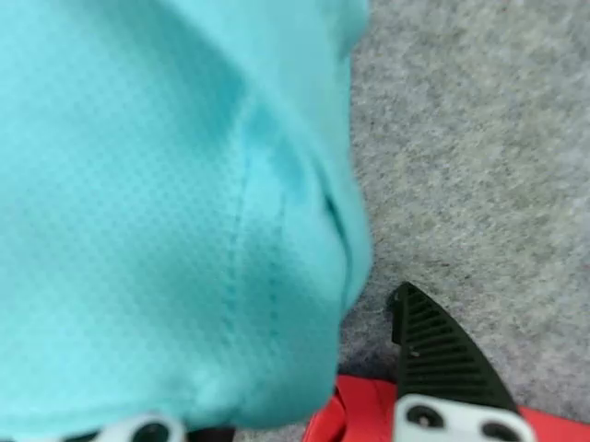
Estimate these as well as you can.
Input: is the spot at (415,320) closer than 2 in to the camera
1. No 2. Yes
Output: 1.
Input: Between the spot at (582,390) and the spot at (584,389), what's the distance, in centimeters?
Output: 0.1 cm
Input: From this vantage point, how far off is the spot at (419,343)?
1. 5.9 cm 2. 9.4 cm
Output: 2.
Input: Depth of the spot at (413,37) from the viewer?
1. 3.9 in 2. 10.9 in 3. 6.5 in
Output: 1.
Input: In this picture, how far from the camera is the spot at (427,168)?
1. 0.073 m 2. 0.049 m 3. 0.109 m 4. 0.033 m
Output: 3.
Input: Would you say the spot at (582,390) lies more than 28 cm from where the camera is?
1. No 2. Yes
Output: 1.
